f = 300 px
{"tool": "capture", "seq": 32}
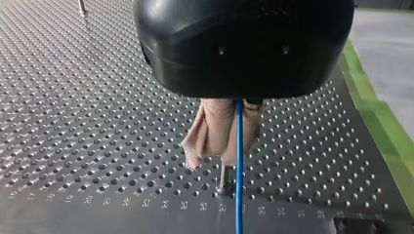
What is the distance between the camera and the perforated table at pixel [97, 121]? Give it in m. 0.401 m
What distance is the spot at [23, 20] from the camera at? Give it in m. 0.648 m
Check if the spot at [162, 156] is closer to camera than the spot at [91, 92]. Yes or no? yes
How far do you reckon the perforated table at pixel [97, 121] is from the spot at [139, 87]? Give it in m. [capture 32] 0.092 m
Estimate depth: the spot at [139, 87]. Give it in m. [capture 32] 0.463 m
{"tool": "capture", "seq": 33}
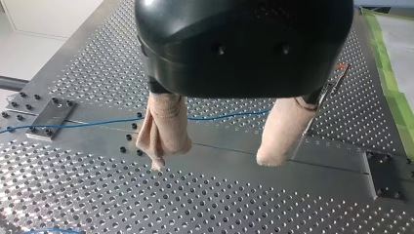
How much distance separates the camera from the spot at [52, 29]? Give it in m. 1.901 m
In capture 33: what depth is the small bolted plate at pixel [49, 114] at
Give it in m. 0.568 m
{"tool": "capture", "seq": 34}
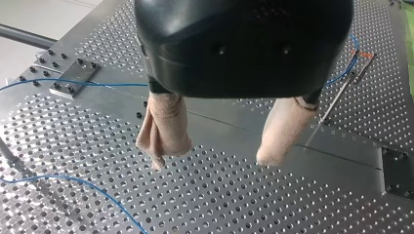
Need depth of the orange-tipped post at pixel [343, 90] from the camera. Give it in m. 0.523 m
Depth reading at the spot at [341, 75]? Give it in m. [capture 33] 0.492 m
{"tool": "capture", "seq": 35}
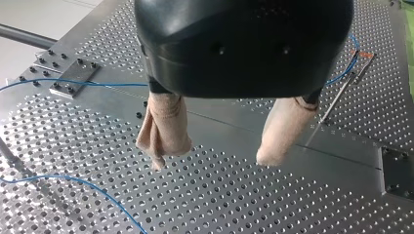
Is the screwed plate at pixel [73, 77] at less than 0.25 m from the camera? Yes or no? no
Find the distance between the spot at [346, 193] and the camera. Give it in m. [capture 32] 0.322 m
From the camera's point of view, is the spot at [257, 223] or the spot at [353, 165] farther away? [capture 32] the spot at [353, 165]
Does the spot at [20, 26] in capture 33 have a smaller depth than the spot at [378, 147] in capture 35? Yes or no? no
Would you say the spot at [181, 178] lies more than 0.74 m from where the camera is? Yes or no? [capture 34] no
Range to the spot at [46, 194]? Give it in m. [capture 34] 0.434 m
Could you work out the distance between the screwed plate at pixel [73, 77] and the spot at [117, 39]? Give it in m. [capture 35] 0.153 m
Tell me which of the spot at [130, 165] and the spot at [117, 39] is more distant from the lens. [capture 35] the spot at [117, 39]
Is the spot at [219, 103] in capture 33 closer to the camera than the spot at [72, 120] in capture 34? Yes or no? no
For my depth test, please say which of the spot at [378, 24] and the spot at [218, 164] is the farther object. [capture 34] the spot at [378, 24]
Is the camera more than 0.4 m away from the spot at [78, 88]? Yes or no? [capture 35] yes
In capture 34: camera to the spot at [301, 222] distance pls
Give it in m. 0.449 m
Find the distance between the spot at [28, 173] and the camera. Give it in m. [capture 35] 0.452 m
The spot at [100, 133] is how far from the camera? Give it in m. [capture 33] 0.553 m
